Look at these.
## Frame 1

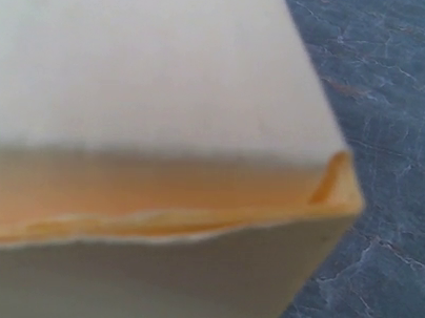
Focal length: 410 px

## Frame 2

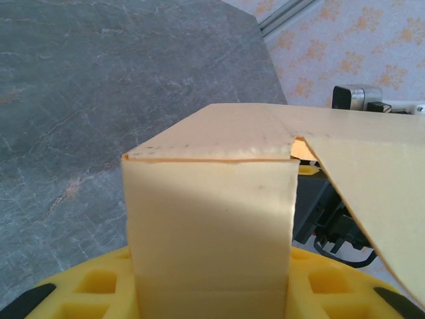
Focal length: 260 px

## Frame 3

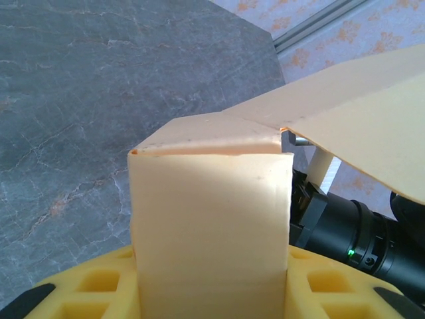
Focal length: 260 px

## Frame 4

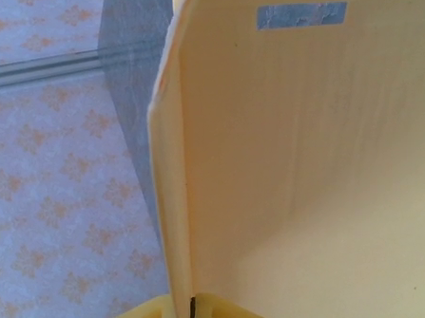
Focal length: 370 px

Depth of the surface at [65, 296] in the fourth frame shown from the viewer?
63cm
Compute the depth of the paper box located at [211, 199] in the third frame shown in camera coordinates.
6cm
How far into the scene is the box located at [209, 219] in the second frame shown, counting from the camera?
6cm
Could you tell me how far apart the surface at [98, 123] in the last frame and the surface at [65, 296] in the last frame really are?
32cm
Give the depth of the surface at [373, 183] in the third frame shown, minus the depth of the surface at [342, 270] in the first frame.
38cm
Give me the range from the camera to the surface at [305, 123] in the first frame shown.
5cm
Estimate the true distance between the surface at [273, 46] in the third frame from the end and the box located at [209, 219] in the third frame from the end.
78cm
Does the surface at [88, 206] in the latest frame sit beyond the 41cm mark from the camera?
yes
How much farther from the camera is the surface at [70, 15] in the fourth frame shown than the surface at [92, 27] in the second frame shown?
24cm
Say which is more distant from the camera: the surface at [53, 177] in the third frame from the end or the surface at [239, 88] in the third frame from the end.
the surface at [239, 88] in the third frame from the end
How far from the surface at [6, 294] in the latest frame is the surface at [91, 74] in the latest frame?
43cm
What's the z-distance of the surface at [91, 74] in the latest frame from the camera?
72cm
